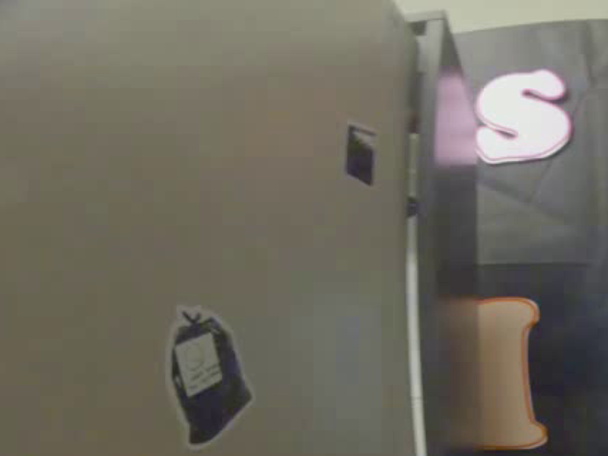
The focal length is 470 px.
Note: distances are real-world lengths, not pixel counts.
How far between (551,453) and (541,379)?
0.521 feet

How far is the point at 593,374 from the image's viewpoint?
60.1 centimetres

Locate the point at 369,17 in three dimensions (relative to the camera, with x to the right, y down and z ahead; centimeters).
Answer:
(2.5, -17.7, 31.5)

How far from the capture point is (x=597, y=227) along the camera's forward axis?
64.0 cm

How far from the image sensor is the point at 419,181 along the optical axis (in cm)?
35.9

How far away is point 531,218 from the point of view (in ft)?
2.329

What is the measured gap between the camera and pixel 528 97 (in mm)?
754

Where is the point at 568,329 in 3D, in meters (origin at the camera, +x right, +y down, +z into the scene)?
(0.419, 0.181, 0.639)

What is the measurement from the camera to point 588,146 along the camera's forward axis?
0.674m

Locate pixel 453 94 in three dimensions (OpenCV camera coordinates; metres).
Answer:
(0.133, -0.157, 0.441)

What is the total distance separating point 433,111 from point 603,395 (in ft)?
1.956

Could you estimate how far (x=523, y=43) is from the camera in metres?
0.792

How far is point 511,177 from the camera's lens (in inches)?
29.34

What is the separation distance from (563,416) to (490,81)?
71.7cm

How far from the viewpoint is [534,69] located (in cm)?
76.4

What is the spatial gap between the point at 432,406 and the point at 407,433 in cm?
3.1

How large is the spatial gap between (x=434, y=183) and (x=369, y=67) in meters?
0.121
